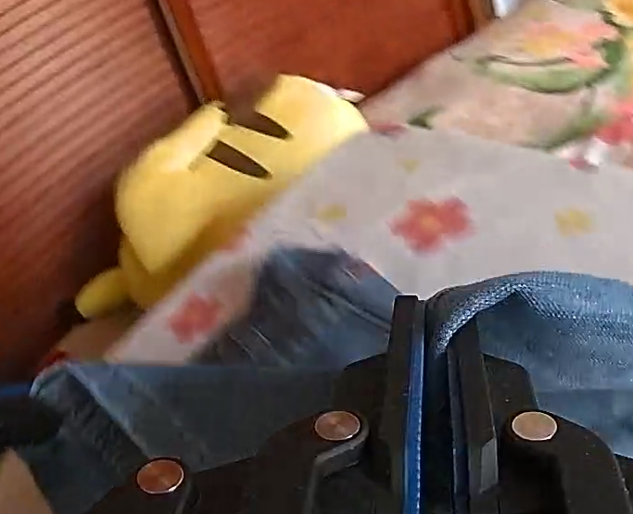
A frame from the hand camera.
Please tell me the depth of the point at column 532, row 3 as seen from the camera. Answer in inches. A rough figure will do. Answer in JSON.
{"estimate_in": 48}
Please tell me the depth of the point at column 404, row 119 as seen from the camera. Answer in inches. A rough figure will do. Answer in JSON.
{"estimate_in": 37}
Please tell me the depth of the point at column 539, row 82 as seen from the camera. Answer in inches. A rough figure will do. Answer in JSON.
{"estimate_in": 36}
